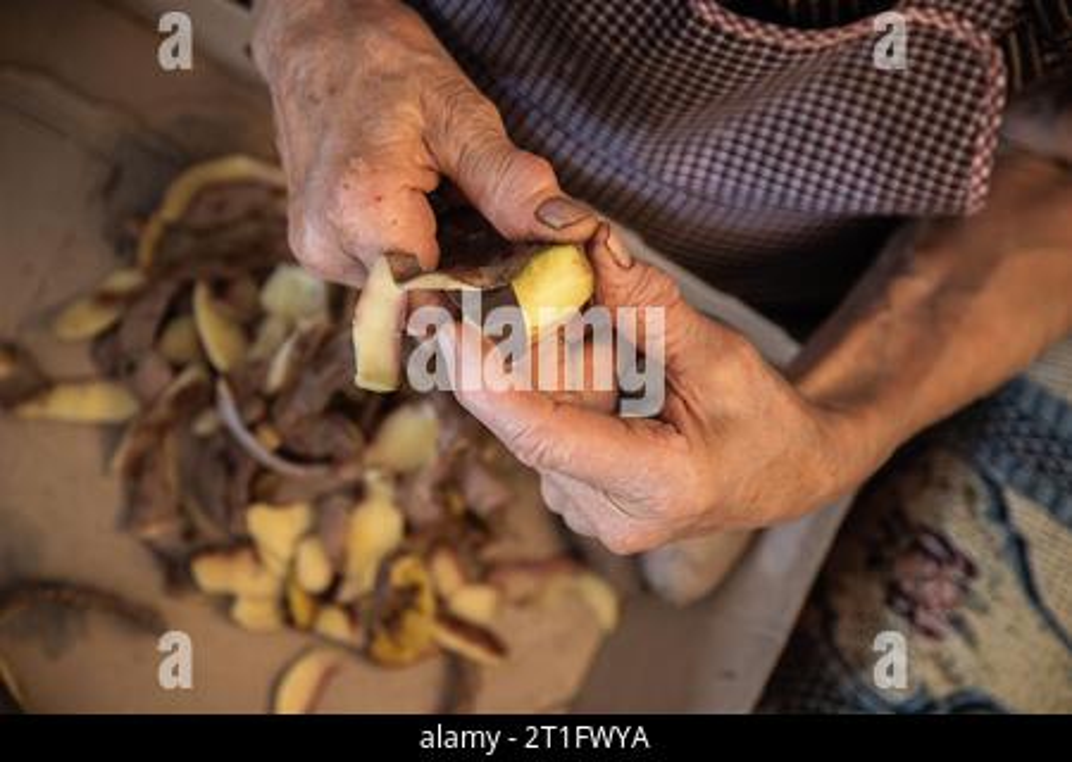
Operator: Can you tell how far the potato peel seen at (194, 186) is from the camera?
A. 0.801 m
B. 0.420 m
Robot: A.
